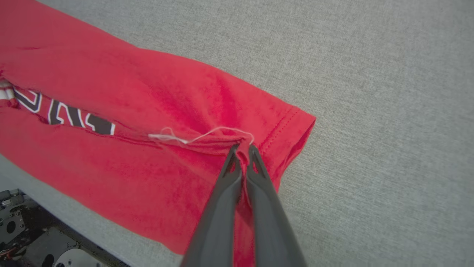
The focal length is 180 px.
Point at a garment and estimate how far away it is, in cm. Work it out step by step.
Location: (119, 91)
Endpoints: (86, 206), (162, 52)
Span in the image = √((162 - 86)² + (206 - 52)²) = 172 px
Actual span ≈ 13.2 cm
Depth = focal length · actual span / span in the image = 180 · 13.2 / 172 = 13.8 cm
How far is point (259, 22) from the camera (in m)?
0.150
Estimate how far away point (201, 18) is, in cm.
15.6
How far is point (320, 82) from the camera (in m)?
0.137
